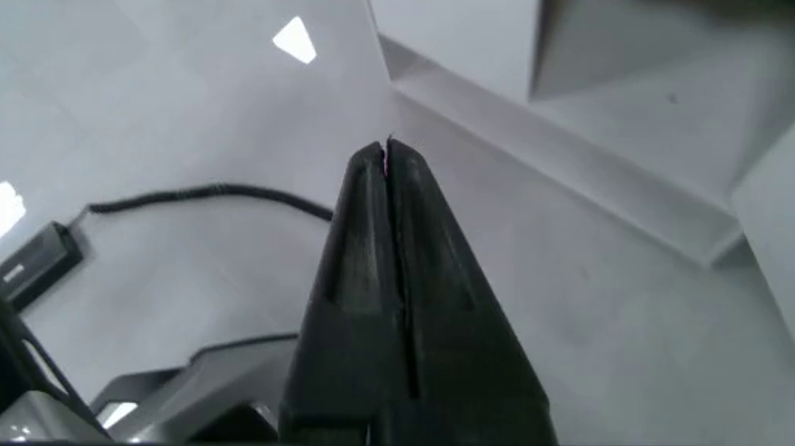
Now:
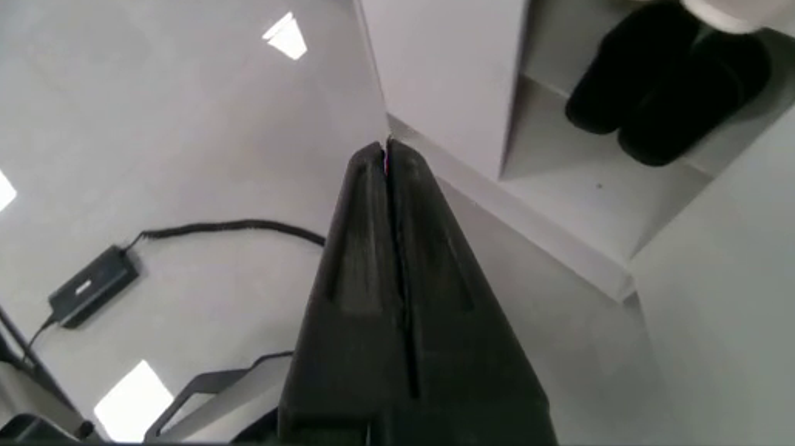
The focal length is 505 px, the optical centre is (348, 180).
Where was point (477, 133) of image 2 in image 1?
[502, 27]
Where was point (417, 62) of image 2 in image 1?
out of view
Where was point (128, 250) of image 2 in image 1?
[73, 228]
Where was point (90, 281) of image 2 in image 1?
[22, 266]
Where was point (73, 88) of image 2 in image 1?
[29, 54]
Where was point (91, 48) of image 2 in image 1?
[52, 11]
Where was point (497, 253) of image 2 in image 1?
[531, 208]
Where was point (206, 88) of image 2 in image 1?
[175, 42]
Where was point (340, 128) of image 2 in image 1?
[329, 73]
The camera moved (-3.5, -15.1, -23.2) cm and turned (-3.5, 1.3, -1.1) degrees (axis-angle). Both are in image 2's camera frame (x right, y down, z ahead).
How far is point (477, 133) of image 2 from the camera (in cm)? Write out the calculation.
In image 1: (502, 27)
Lens distortion: small
Corrected for the turn = (502, 27) rotated by (3.5, -1.3, 1.1) degrees = (496, -3)
Disparity in y = -3 - 133 = -136 px
Pixels from centre = -3 - 180 = -183 px
Depth = (focal length * move down - pixels from centre * move ahead) / disparity = (505 * (-15.1) - (-183) * (-23.2)) / (-136) = (-7625.5 - 4245.6) / (-136) = -11871.1 / (-136) = 87.3 cm
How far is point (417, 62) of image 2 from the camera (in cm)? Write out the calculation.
In image 1: out of view, so can't triangulate
Depth ≈ 82.5 cm
